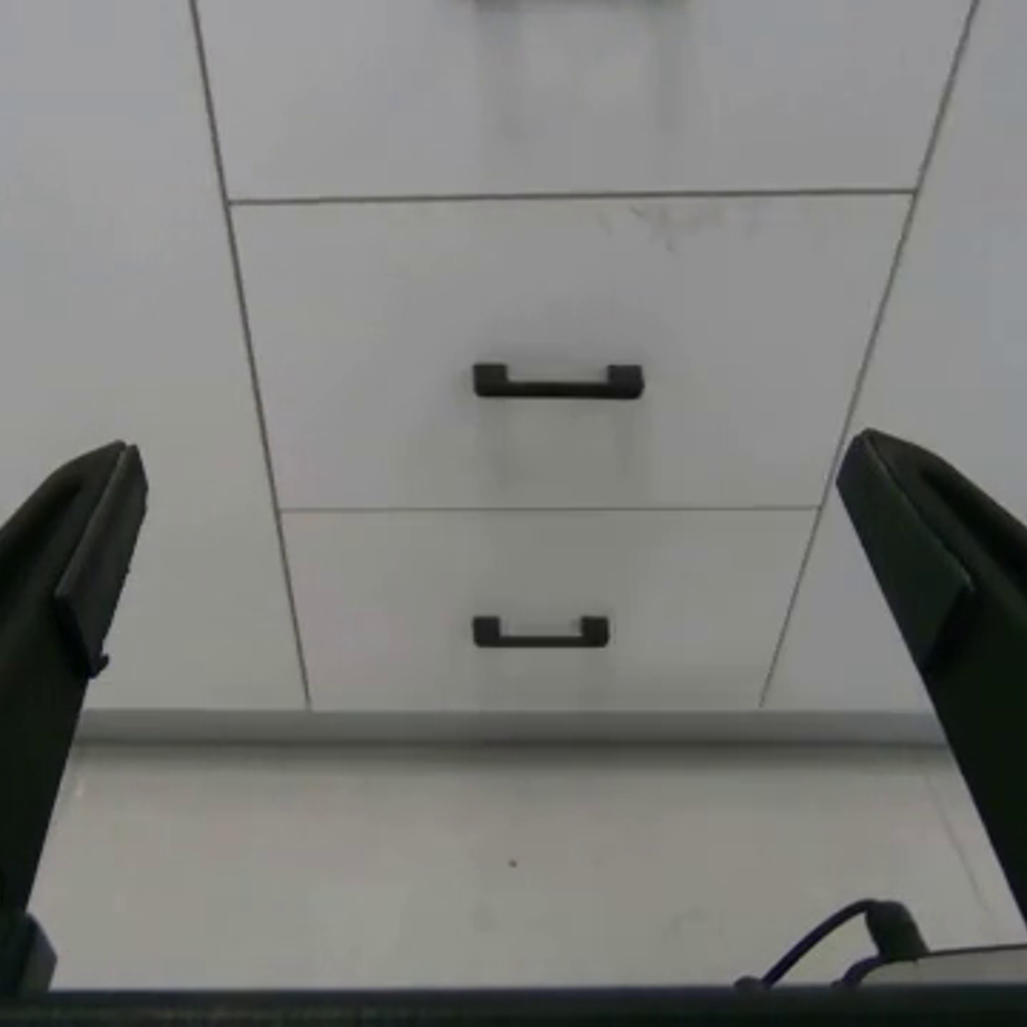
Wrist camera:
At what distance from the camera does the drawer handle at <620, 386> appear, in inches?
~22.5 in
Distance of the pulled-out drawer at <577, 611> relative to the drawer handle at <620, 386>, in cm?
~20.8 cm
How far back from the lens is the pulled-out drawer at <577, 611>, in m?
~0.716 m
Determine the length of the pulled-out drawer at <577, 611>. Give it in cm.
~37.2 cm
